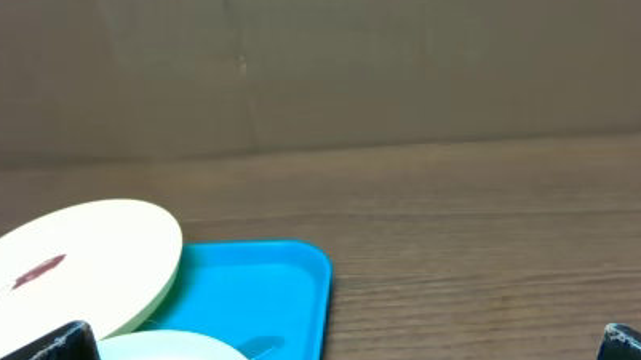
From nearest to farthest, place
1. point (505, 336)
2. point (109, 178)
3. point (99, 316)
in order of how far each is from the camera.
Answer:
1. point (505, 336)
2. point (99, 316)
3. point (109, 178)

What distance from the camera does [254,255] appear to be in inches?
16.90

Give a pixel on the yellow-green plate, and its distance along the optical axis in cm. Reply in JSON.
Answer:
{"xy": [56, 282], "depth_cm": 43.6}

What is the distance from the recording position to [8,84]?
0.659m

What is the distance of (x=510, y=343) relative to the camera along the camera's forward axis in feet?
1.059

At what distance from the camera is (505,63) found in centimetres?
55.2

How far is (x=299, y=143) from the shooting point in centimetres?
63.7

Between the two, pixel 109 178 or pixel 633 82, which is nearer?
pixel 633 82

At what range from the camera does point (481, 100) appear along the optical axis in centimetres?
57.6

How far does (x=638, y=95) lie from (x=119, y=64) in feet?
1.946

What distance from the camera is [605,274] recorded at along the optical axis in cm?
36.5

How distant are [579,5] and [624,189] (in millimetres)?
195

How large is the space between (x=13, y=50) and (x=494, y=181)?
0.579m

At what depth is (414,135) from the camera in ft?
1.997

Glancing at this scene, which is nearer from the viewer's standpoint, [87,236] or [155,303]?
[155,303]

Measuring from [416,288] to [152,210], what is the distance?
9.30 inches

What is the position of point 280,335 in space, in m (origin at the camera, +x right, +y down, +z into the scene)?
(-0.026, 0.105, 0.356)

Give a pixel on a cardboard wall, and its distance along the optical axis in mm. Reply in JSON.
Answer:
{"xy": [478, 5], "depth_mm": 528}

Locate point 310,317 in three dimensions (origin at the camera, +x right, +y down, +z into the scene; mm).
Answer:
(-6, 95, 364)
